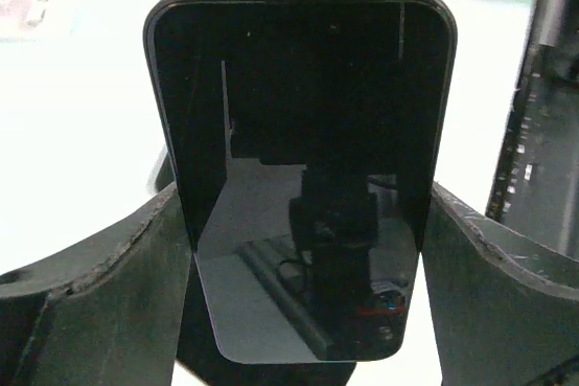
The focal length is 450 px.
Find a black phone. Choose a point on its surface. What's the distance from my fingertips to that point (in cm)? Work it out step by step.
Where the fingertips would meet: pixel (312, 189), depth ~ 14.9 cm
Black phone: pixel (302, 71), depth ~ 10.6 cm
Forward = object depth - fingertip depth = 10.6 - 14.9 = -4.3 cm
Right of the fingertips ~ -0.2 cm
Down from the fingertips ~ -3.3 cm
Distance = sqrt(forward**2 + right**2 + down**2) = sqrt((-4.3)**2 + (-0.2)**2 + (-3.3)**2) = 5.4 cm
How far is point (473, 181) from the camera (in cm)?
32.9
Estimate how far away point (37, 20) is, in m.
0.374
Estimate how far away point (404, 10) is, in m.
0.099
